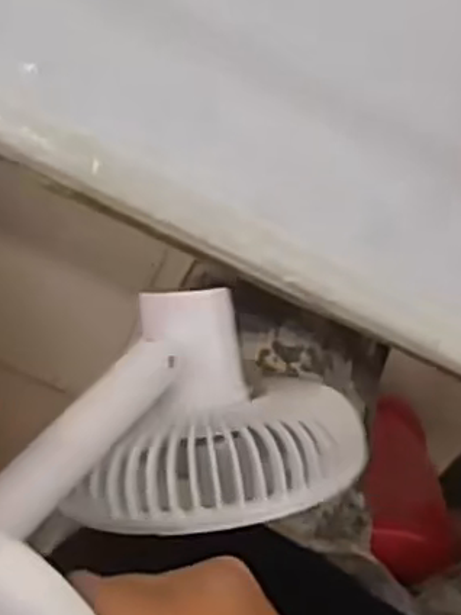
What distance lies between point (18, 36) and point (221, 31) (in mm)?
75

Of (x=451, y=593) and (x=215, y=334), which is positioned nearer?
(x=215, y=334)

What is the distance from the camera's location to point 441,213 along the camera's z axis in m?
0.335

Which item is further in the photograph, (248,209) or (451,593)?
(451,593)

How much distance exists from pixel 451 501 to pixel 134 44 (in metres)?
0.699

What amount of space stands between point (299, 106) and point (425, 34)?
54 mm

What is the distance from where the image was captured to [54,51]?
0.336 m

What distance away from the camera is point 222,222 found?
33.9cm

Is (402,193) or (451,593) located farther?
(451,593)

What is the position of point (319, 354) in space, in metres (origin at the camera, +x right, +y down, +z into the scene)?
(0.053, 0.028, 0.514)

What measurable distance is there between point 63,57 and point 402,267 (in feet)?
0.483

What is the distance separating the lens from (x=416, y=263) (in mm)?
337

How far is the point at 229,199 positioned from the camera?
33.5cm

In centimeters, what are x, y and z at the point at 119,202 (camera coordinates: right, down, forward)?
(-4.2, -3.9, 34.5)

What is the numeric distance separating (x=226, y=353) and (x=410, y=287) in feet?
0.259

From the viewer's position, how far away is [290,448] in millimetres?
370

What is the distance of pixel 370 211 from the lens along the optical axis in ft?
1.098

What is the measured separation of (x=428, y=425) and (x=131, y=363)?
36.67 inches

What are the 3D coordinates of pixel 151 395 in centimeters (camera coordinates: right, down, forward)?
(-2.9, 3.4, 33.2)

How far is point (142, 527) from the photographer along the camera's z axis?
31.6 cm

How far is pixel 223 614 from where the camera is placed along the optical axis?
9.93 inches
